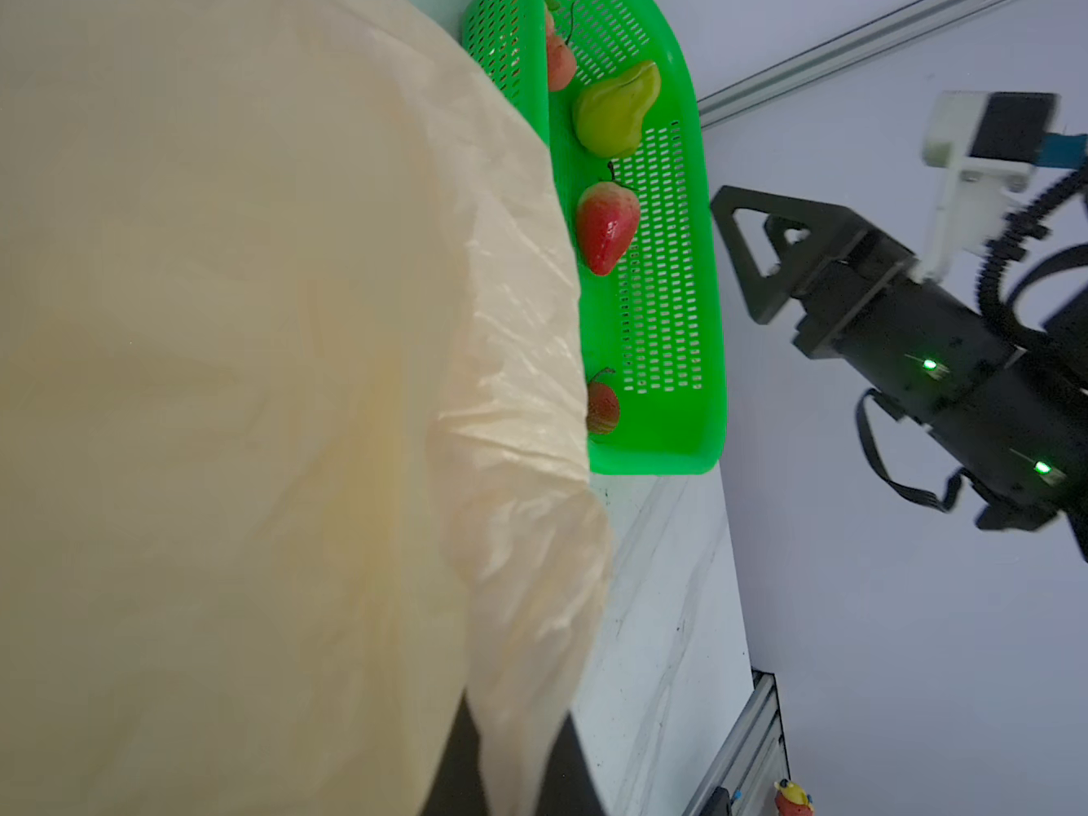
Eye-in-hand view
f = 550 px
Quick one: the pear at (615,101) narrower than 10 cm? Format: JSON

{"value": true}

Is the width of the red strawberry at (610,206) shorter than 3 cm? Format: JSON

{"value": false}

What is the camera-frame offset (left/right, up/down, forward/back) of the green basket at (648,308) relative to the red strawberry at (610,206)? I need it in centimeters. Positive means left and down and forward. Format: JSON

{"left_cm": -4.4, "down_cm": 7.8, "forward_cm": 4.8}

Tell me if the pear is up or down from the green basket at (648,308) in this photo. Format: JSON

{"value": "up"}

